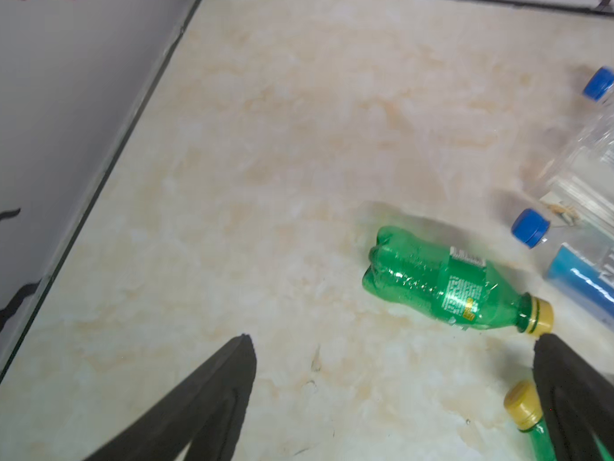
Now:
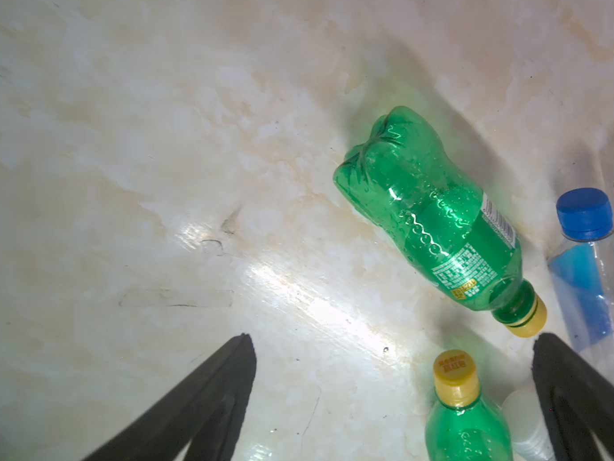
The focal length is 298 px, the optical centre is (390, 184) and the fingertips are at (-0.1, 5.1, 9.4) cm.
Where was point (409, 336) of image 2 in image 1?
[480, 398]
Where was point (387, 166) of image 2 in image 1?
[394, 265]
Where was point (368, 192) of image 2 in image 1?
[388, 287]
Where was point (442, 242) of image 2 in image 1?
[437, 284]
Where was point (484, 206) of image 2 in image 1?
[452, 252]
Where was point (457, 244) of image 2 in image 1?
[446, 281]
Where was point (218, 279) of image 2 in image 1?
[320, 414]
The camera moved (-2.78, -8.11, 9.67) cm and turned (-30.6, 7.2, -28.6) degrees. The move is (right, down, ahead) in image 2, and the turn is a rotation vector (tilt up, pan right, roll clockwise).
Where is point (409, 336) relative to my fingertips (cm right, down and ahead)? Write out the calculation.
In image 1: (480, 398)
Lens distortion: small
Corrected for the turn = (480, 398) rotated by (30.6, -7.2, 28.6) degrees = (373, 219)
Shift in y = 219 - 336 = -117 px
Pixels from centre = 219 - 184 = 35 px
Depth = (focal length × move down - pixels from centre × move ahead) / shift = (298 × (-8.11) - 35 × 9.67) / (-117) = (-2416.78 - 338.45) / (-117) = -2755.23 / (-117) = 23.5 cm
Right of the camera ≈ 1.5 cm
Down from the camera ≈ 11.3 cm
Offset = (right, down, depth) - fingertips = (1.5, 11.3, 23.5) - (-0.1, 5.1, 9.4) = (1.6, 6.2, 14.1) cm
Would the fingertips close on that exact spot? no
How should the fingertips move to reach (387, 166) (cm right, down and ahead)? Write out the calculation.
In image 1: (394, 265)
Lens distortion: small, but non-square pixels can throw off triangulation
Depth ≈ 15.1 cm
Right of the camera = (x - centre x) × depth / focal length = (387 - 390) × 15.1 / 298 = -0.2 cm
Down from the camera = (y - centre y) × depth / focal length = (166 - 184) × 15.1 / 298 = -0.9 cm
Offset = (right, down, depth) - fingertips = (-0.2, -0.9, 15.1) - (-0.1, 5.1, 9.4) = (-0.1, -6.0, 5.7) cm
Would the fingertips close on that exact spot? no
